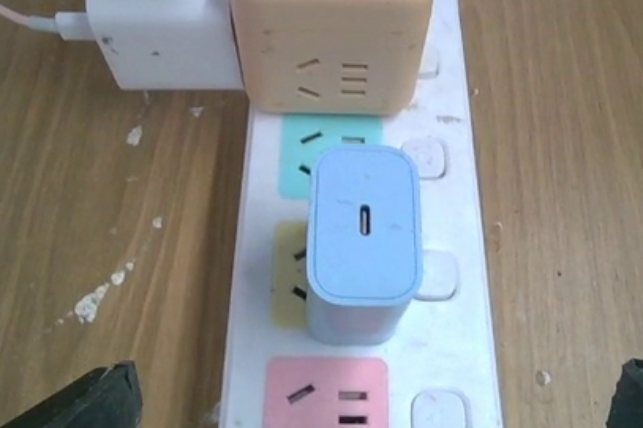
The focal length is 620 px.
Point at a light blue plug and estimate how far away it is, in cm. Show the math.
Position in the image: (364, 229)
Endpoints: (307, 245), (421, 245)
Apparent size = 421 - 307 = 114 px
True size ≈ 2.7 cm
Distance from the camera = focal length · true size / apparent size = 620 · 2.7 / 114 = 14.7 cm
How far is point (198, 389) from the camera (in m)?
0.196
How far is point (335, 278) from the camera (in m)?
0.143
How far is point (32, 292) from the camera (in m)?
0.206
